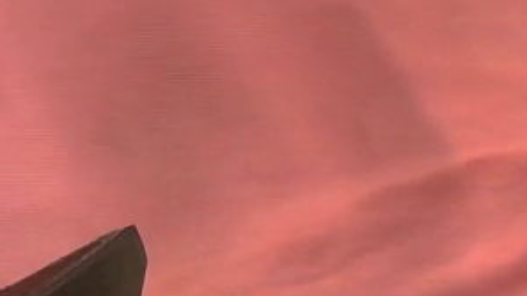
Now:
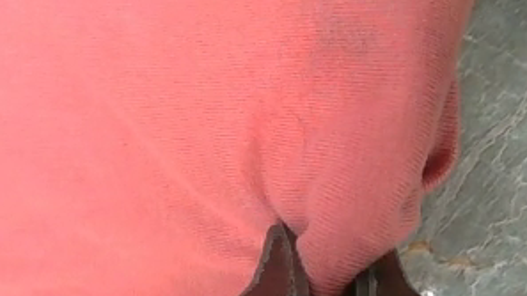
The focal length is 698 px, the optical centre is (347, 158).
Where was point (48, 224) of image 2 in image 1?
out of view
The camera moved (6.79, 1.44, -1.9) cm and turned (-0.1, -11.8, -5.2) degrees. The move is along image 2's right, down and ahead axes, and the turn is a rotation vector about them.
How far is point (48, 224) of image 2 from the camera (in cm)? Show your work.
Match in image 1: out of view, so can't triangulate
Depth by eye ≈ 21.2 cm
